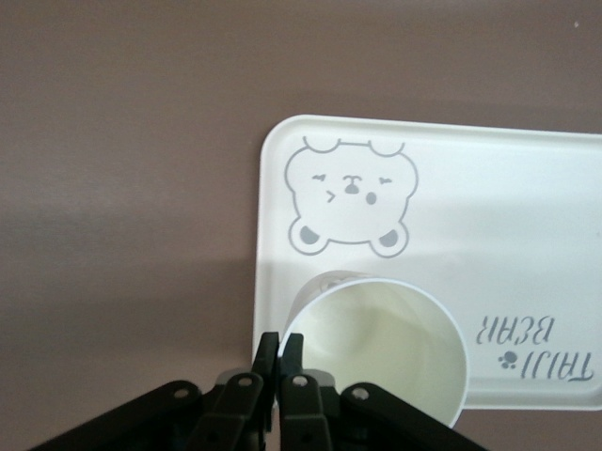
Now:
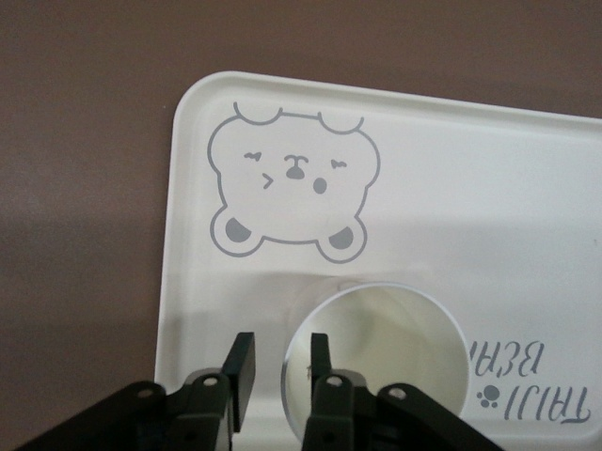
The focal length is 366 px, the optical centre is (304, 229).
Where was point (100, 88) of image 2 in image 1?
[202, 131]
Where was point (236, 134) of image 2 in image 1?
[306, 161]
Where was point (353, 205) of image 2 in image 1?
[397, 212]
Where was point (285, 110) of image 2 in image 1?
[343, 140]
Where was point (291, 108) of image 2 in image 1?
[347, 139]
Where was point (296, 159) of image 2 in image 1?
[352, 178]
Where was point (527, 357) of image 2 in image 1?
[540, 329]
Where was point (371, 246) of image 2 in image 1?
[412, 244]
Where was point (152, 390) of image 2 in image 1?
on the gripper
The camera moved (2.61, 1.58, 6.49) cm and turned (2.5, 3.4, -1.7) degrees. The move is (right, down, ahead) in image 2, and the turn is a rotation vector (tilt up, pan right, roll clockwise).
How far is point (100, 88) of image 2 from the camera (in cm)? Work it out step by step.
Same point in image 1: (202, 131)
Lens distortion: small
Without the rotation = (202, 131) rotated by (-2.5, -3.4, 1.7) degrees = (182, 143)
Parallax in x = 182 - 100 = 82 px
Pixels from centre = 182 - 304 = -122 px
Depth = (focal length * move right - pixels from centre * move ahead) / parallax = (366 * 2.61 - (-122) * 6.49) / 82 = (955.26 - (-791.78)) / 82 = 1747.04 / 82 = 21.3 cm
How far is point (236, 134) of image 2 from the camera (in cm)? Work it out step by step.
Same point in image 1: (306, 161)
Lens distortion: small
Without the rotation = (306, 161) rotated by (-2.5, -3.4, 1.7) degrees = (286, 177)
Parallax in x = 286 - 236 = 50 px
Pixels from centre = 286 - 304 = -18 px
Depth = (focal length * move right - pixels from centre * move ahead) / parallax = (366 * 2.61 - (-18) * 6.49) / 50 = (955.26 - (-116.82)) / 50 = 1072.08 / 50 = 21.4 cm
